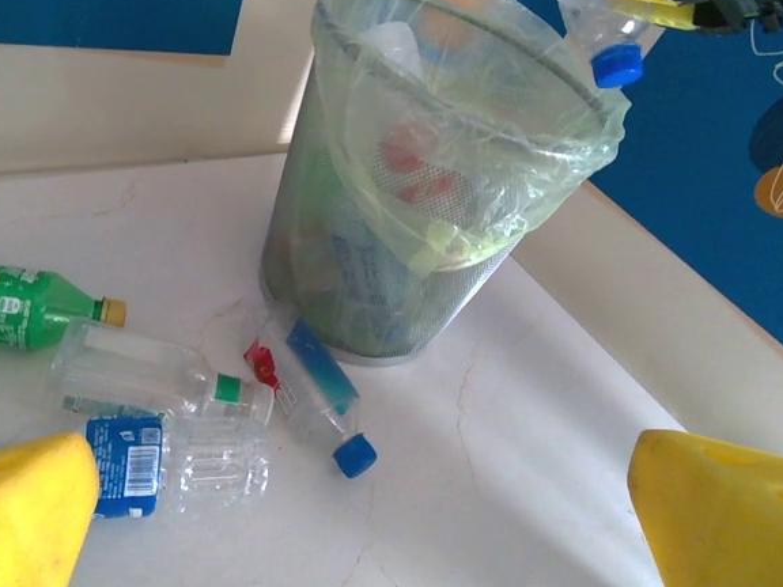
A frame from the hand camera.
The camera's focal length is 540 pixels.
From the camera's own point of view, is the blue label at 127,442 toward its right or left?
Answer:
left
If this image loads line by line from the bottom up, which of the green bottle at 21,309 or the blue label at 127,442 appears on screen first?
Answer:
the blue label
